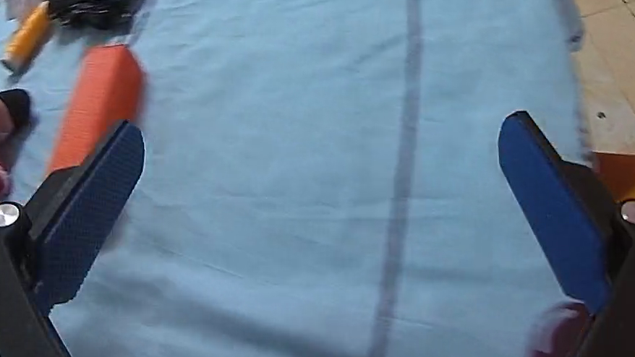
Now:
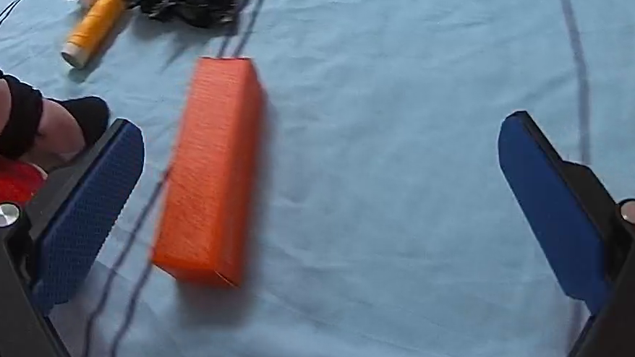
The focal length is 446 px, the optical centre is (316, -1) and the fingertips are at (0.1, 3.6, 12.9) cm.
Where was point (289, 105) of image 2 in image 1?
[162, 82]
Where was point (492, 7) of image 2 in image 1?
out of view
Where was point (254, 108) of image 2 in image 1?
[132, 85]
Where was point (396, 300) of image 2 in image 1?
[225, 231]
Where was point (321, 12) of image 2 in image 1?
[196, 7]
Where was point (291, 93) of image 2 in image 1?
[165, 73]
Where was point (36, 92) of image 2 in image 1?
out of view
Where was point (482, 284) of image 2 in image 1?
[299, 220]
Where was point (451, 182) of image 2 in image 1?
[280, 133]
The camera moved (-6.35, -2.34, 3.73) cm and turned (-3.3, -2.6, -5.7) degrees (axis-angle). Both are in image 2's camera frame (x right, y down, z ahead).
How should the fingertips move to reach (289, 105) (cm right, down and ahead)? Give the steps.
In image 1: (162, 82)
Lens distortion: too large to triangulate
Depth ≈ 19.2 cm
Right of the camera = (x - centre x) * depth / focal length = (289 - 316) * 19.2 / 446 = -1.2 cm
Down from the camera = (y - centre y) * depth / focal length = (105 - (-1)) * 19.2 / 446 = 4.6 cm
Offset = (right, down, depth) - fingertips = (-1.2, 4.6, 19.2) - (0.1, 3.6, 12.9) = (-1.3, 1.0, 6.3) cm
Is that point where the fingertips would close? no
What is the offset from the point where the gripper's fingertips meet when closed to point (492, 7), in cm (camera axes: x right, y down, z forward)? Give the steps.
In image 1: out of view, so can't triangulate
Depth ≈ 21.2 cm
Right of the camera ≈ 8.8 cm
Down from the camera ≈ 0.4 cm
Offset = (right, down, depth) - fingertips = (8.8, 0.4, 21.2) - (0.1, 3.6, 12.9) = (8.7, -3.2, 8.3) cm
Is that point where the fingertips would close? no
